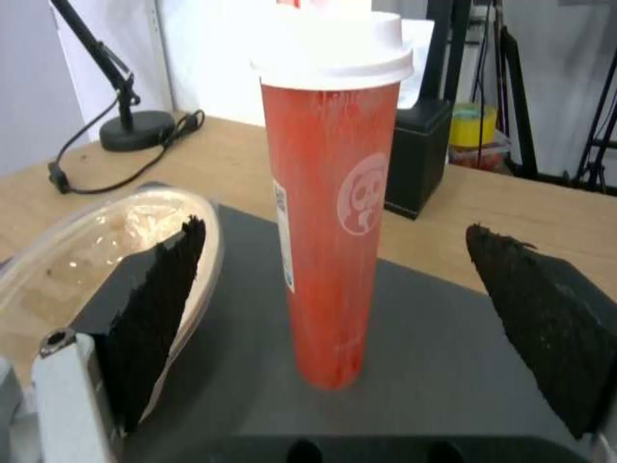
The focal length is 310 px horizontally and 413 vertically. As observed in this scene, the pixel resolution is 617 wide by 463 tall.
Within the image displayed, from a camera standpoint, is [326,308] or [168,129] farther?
[168,129]

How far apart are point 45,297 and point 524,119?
2.15m

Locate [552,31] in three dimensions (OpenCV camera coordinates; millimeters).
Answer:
(1668, -1023, 2128)

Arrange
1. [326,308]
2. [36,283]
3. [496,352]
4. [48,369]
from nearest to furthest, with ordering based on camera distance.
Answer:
1. [48,369]
2. [326,308]
3. [36,283]
4. [496,352]

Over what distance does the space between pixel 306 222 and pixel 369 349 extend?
13.5cm

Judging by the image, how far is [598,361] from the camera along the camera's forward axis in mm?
71

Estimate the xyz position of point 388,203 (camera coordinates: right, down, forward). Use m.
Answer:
(0.107, -0.027, 0.426)

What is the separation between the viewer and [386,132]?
16.0 cm

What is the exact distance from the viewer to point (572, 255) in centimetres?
35.3

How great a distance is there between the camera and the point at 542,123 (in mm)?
2338

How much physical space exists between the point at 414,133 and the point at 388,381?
236mm

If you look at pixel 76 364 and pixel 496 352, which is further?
pixel 496 352

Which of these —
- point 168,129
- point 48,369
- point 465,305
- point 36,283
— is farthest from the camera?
point 168,129

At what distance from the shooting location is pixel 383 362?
255mm

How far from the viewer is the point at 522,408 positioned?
22.5cm

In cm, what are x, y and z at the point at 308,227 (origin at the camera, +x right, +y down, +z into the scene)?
(-0.1, -0.1, 17.0)

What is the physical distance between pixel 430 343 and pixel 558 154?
278.4 cm

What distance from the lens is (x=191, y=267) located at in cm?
10.8

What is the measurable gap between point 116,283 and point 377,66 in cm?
11.3

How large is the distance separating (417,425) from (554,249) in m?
0.27

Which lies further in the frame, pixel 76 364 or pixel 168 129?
pixel 168 129

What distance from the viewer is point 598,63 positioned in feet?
6.73

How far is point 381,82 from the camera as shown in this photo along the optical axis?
13.5 centimetres
